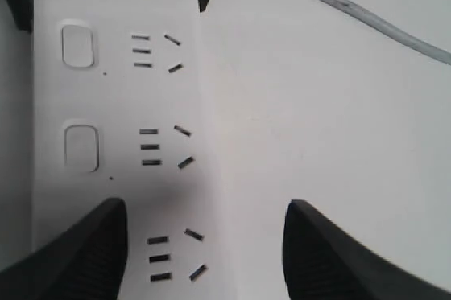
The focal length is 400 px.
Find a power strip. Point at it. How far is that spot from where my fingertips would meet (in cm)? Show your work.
Where the fingertips would meet: pixel (206, 249), depth ≈ 12.0 cm
Power strip: pixel (120, 129), depth ≈ 15.5 cm
Forward = object depth - fingertip depth = 15.5 - 12.0 = 3.5 cm
Right of the fingertips ≈ -3.3 cm
Down from the fingertips ≈ -3.7 cm
Total distance = √(forward² + right² + down²) = √(3.5² + (-3.3)² + (-3.7)²) = 6.1 cm
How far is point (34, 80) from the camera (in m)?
0.149
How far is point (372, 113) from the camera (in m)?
0.254
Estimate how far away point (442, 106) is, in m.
0.282
